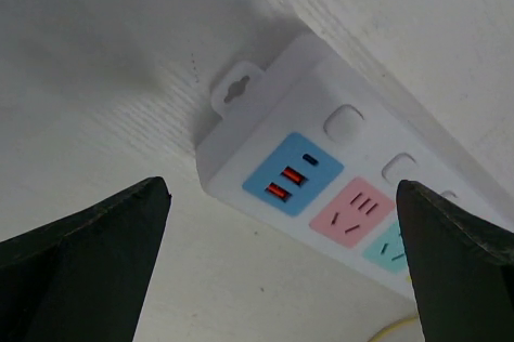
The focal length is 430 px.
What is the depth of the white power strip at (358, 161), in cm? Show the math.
Physical size ≈ 7.4 cm
Endpoints: (287, 233), (400, 119)
Apparent size = √((400 − 287)² + (233 − 119)²) = 161 px
Distance from the camera = focal length × physical size / apparent size = 430 × 7.4 / 161 = 19.8 cm
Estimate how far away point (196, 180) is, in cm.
20.7
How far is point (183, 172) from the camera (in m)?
0.202
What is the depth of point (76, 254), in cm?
9.0
